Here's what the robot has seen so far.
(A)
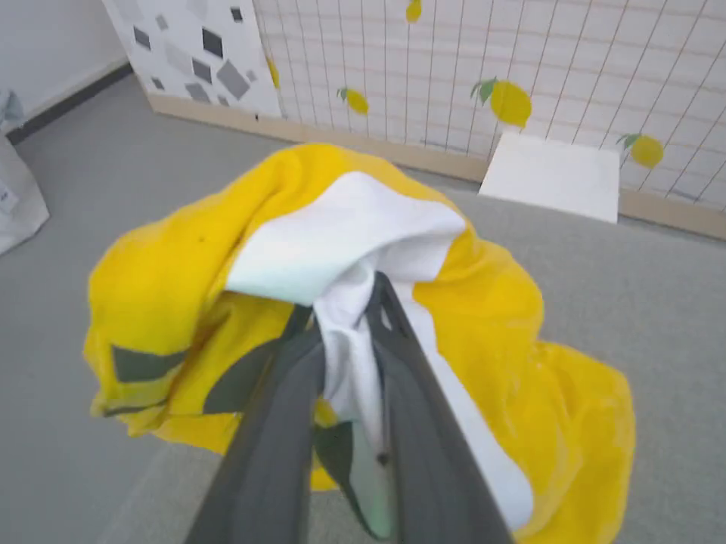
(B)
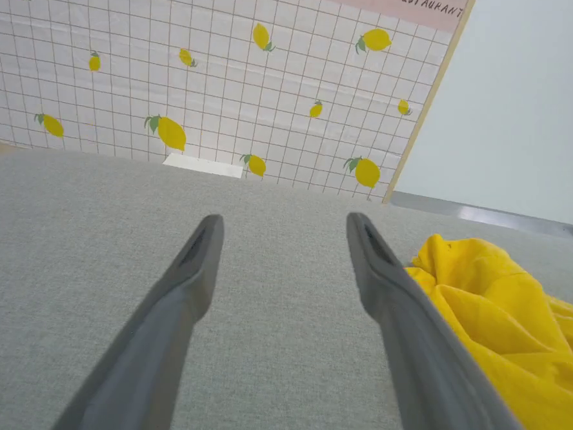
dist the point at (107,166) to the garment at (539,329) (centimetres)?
Going straight from the point at (107,166) to the garment at (539,329) covers 44.5 cm.
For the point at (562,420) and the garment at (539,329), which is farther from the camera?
Out of the point at (562,420) and the garment at (539,329), the one further from the camera is the garment at (539,329).
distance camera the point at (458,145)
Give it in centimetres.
The point at (458,145) sits 112.8 cm from the camera.
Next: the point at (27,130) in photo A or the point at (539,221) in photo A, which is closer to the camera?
Checking the point at (27,130) in photo A against the point at (539,221) in photo A, the one with less depth is the point at (539,221) in photo A.
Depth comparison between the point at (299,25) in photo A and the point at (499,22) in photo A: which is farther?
Of the point at (299,25) in photo A and the point at (499,22) in photo A, the more distant from the viewpoint is the point at (299,25) in photo A.
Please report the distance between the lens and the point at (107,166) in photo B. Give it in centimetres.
In camera coordinates, the point at (107,166) in photo B has a depth of 37.6 cm.
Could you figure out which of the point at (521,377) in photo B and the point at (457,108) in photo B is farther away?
As for the point at (521,377) in photo B and the point at (457,108) in photo B, the farther away is the point at (457,108) in photo B.
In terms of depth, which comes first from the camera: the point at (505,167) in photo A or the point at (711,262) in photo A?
Between the point at (505,167) in photo A and the point at (711,262) in photo A, the one closer to the camera is the point at (711,262) in photo A.
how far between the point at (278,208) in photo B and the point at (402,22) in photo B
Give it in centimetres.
Going straight from the point at (278,208) in photo B to the point at (402,22) in photo B covers 66.9 cm.
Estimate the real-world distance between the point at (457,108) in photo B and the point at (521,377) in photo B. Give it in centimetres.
The segment joining the point at (457,108) in photo B and the point at (521,377) in photo B has a length of 107.4 cm.
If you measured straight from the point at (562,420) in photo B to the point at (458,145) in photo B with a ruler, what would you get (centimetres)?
The 3D distance between the point at (562,420) in photo B and the point at (458,145) in photo B comes to 112.9 cm.
